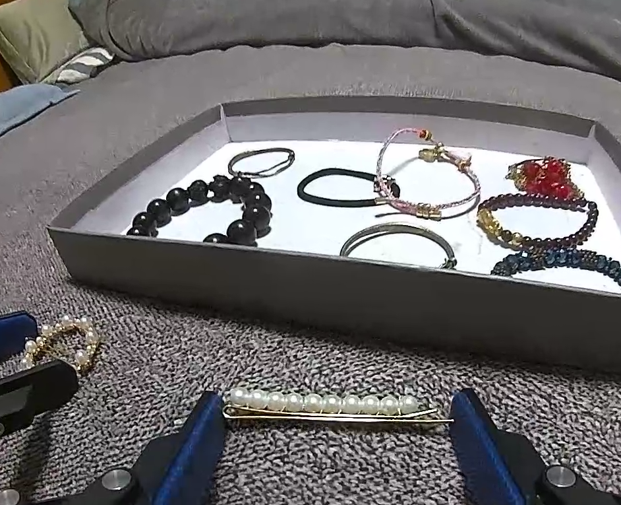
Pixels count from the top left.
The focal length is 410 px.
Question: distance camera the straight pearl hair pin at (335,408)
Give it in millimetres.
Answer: 115mm.

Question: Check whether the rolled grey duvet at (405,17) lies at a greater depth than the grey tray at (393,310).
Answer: Yep.

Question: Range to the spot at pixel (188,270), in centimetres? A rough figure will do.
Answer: 15cm.

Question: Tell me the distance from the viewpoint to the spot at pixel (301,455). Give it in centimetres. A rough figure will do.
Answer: 11cm.

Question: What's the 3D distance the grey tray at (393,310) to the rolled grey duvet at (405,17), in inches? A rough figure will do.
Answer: 28in.

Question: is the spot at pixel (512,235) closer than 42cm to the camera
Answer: Yep.

